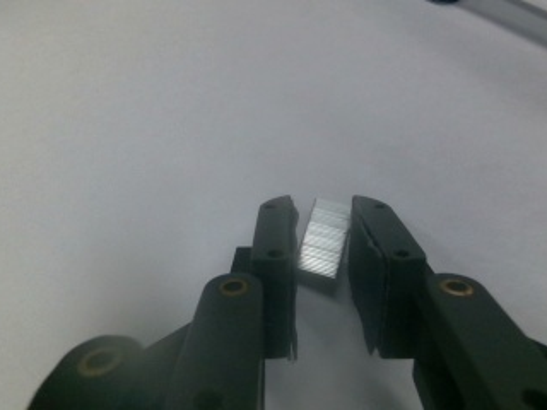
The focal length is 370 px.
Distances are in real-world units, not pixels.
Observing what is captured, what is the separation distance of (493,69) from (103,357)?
0.173 metres

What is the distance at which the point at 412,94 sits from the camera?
14.7 cm

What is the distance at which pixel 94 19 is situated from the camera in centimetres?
18.2

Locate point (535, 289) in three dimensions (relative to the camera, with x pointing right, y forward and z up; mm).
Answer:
(77, 105, -25)

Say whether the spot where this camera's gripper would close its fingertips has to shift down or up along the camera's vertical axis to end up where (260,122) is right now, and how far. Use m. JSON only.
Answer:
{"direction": "up", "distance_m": 0.038}

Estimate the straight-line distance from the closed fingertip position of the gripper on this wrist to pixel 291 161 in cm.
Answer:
3.1

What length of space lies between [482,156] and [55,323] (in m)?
0.149

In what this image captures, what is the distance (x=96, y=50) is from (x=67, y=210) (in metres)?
0.085

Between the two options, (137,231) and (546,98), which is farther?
(546,98)

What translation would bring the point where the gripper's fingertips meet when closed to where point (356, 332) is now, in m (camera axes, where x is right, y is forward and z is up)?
(0.010, -0.008, -0.029)

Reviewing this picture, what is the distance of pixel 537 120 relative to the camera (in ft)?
0.452

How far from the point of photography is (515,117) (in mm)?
139

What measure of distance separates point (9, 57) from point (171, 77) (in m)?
0.078

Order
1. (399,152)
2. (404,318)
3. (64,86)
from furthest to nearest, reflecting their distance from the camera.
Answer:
(64,86)
(399,152)
(404,318)

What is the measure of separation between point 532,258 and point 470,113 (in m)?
0.061

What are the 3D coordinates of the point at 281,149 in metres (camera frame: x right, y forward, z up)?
(0.003, 0.136, 0.020)

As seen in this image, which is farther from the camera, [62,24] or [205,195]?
[62,24]

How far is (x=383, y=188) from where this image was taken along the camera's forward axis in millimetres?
125

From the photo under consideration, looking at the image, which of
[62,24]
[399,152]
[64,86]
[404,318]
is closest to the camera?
[404,318]

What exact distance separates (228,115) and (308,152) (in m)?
0.036

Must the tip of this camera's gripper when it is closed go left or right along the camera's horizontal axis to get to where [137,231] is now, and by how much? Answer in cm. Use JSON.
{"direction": "left", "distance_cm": 5.7}

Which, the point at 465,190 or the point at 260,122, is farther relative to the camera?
the point at 260,122

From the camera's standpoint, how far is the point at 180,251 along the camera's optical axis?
0.385 feet

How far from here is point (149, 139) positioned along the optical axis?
5.57 inches

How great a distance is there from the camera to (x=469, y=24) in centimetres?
16.9

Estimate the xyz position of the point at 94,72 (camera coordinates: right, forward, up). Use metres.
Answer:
(-0.077, 0.162, 0.057)

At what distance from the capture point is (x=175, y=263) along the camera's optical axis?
116 mm
